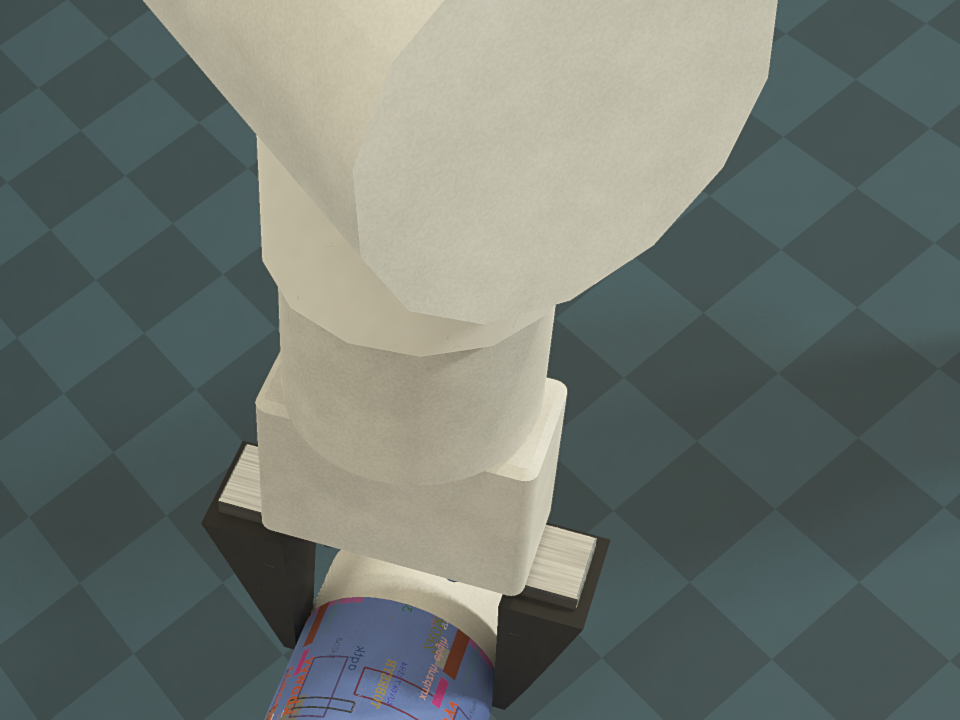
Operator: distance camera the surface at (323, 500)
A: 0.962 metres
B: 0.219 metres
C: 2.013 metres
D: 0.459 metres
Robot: D
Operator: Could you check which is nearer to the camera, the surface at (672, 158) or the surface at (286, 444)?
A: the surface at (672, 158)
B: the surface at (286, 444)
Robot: A
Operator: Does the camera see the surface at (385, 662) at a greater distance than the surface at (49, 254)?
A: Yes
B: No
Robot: B
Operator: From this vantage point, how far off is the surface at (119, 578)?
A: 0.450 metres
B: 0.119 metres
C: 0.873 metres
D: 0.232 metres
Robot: C
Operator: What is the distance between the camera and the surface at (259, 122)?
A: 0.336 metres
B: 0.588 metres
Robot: A
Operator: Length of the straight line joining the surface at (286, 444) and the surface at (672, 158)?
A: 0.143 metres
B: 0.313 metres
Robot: A
